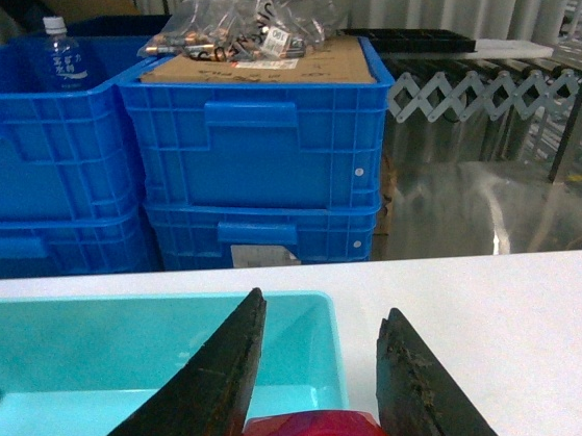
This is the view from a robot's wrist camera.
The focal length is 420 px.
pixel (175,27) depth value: 679 mm
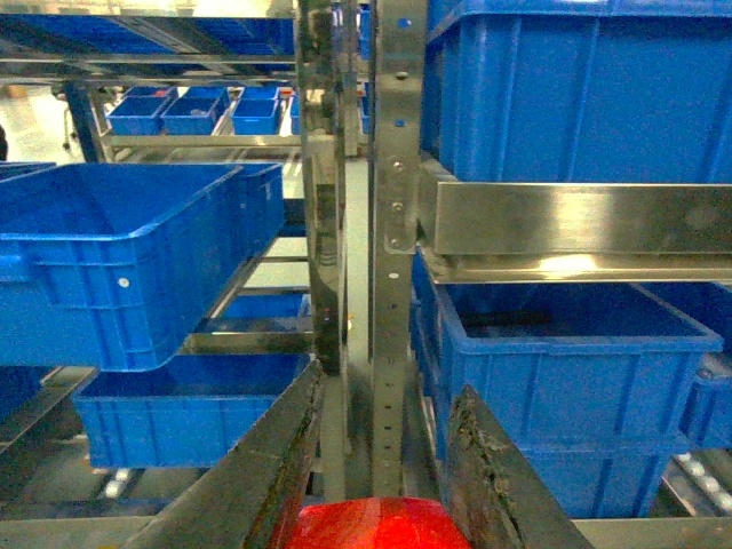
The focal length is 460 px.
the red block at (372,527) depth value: 74 mm
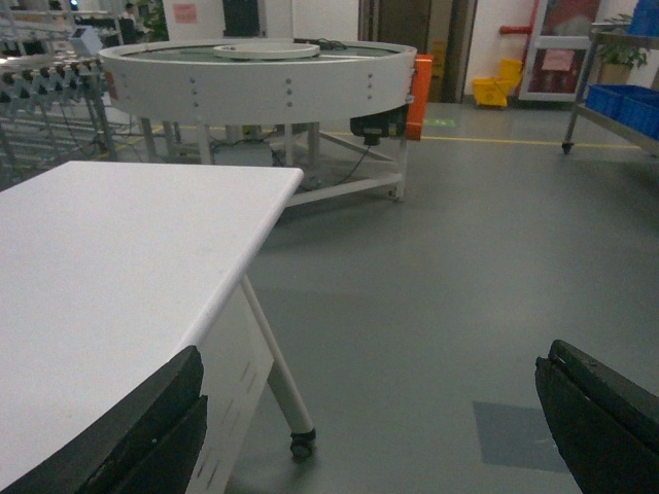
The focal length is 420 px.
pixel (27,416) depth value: 318 mm
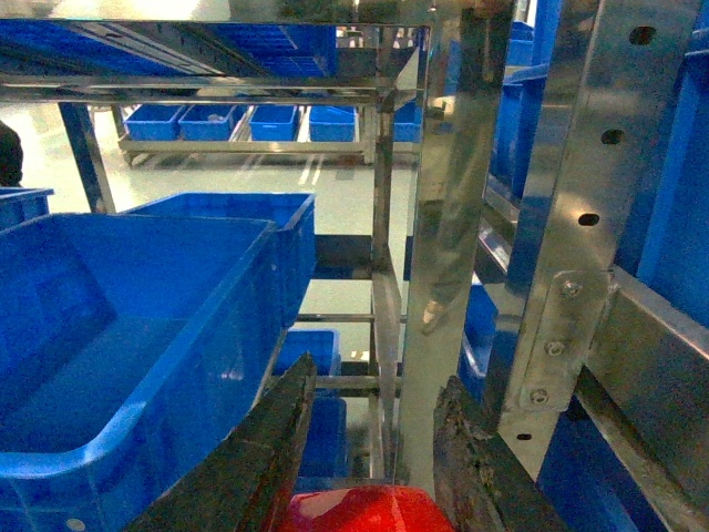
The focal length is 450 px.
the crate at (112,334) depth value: 621 mm
